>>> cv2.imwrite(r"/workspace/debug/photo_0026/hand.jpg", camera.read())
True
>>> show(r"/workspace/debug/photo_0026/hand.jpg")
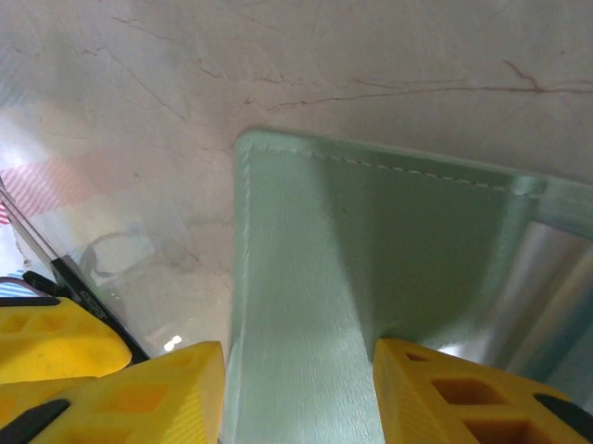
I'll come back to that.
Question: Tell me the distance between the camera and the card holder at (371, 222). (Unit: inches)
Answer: Approximately 3.7 inches.

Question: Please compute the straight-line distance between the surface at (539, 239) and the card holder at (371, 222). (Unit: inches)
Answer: 1.4 inches or so.

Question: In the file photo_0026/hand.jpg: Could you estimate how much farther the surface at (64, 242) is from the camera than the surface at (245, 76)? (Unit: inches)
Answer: By about 9.8 inches.

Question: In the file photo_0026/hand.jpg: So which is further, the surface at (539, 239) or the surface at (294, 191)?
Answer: The surface at (294, 191).

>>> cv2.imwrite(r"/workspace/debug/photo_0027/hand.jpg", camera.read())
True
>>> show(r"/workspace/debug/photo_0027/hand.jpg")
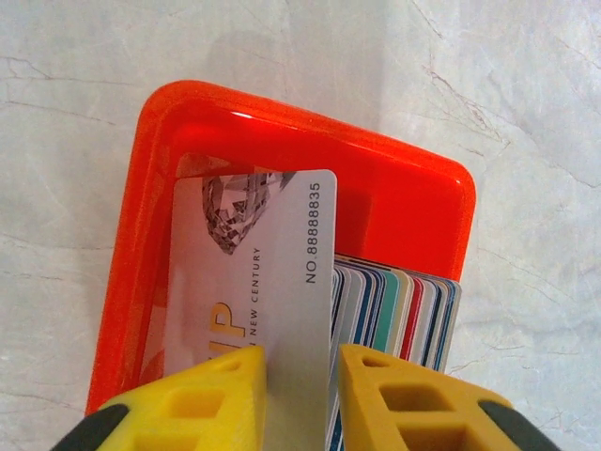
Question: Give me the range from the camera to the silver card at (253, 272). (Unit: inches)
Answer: Roughly 3.6 inches from the viewpoint.

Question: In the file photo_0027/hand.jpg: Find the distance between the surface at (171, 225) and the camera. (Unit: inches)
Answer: Roughly 4.4 inches from the viewpoint.

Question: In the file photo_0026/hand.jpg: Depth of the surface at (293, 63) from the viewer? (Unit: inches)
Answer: About 3.8 inches from the camera.

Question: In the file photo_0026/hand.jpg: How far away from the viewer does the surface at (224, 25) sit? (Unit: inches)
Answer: I'd say 4.2 inches.

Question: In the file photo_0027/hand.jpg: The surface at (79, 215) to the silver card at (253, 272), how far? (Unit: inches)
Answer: About 2.3 inches apart.

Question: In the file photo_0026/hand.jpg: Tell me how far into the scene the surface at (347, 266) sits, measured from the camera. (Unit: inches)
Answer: That's 4.1 inches.

